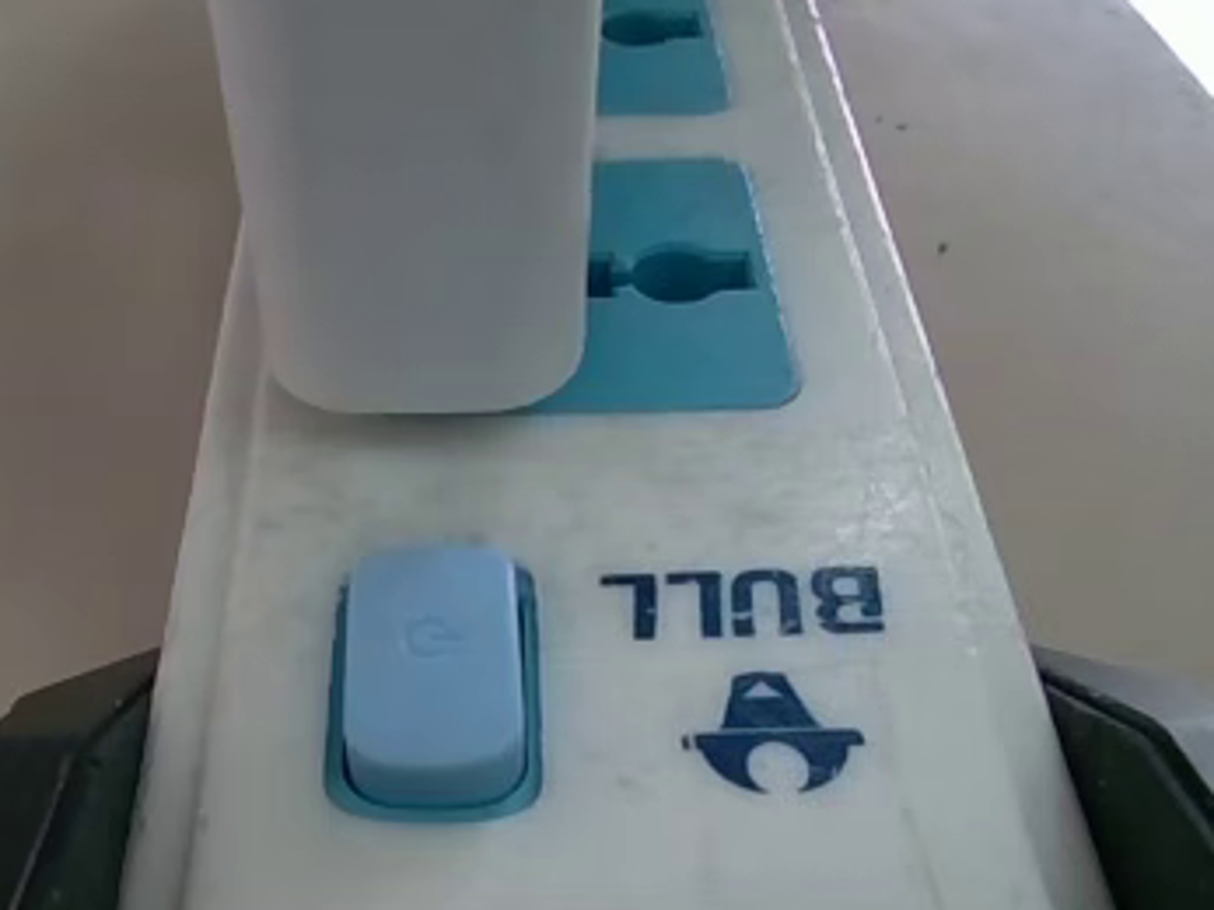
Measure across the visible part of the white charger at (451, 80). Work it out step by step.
True size ≈ 2.4 cm
Edges: (222, 80), (596, 80)
Size in the image = 596 − 222 = 374 px
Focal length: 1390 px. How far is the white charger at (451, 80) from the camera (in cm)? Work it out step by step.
Distance = focal length × true size / size in the image = 1390 × 2.4 / 374 = 8.9 cm
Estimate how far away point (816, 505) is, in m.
0.097
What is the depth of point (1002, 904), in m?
0.076
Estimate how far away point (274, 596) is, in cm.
9.4
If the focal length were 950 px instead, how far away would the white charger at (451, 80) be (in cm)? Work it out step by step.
Distance = focal length × true size / size in the image = 950 × 2.4 / 374 = 6.1 cm
